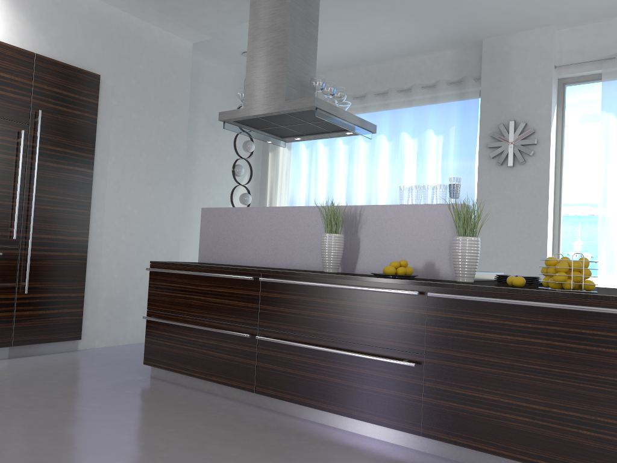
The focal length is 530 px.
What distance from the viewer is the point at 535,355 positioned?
235 cm

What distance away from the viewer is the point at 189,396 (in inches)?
137

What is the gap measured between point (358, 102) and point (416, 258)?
4277mm

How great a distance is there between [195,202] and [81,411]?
13.9ft

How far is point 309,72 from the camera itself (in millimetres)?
4253

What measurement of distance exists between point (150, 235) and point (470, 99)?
385cm

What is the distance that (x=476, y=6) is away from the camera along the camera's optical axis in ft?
17.4

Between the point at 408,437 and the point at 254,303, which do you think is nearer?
the point at 408,437

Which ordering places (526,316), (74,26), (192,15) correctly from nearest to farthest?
(526,316) < (74,26) < (192,15)

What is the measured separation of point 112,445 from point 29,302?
2.33 metres

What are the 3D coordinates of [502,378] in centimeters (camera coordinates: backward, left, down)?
(-243, -88, 67)

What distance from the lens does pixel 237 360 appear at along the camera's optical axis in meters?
3.39

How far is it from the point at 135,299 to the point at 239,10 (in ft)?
9.68

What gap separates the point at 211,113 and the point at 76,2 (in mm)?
2635

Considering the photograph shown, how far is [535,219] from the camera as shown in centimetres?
556

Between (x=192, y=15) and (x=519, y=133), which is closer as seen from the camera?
(x=192, y=15)

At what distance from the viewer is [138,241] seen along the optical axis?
5303mm

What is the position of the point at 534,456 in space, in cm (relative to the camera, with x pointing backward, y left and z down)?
(-233, -99, 98)

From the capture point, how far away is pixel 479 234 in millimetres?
5895

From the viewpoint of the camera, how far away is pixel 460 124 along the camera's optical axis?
20.3ft

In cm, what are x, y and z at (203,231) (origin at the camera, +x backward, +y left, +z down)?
(-434, 85, 0)

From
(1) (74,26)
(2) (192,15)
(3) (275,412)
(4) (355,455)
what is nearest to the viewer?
(4) (355,455)

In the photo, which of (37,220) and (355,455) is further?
(37,220)
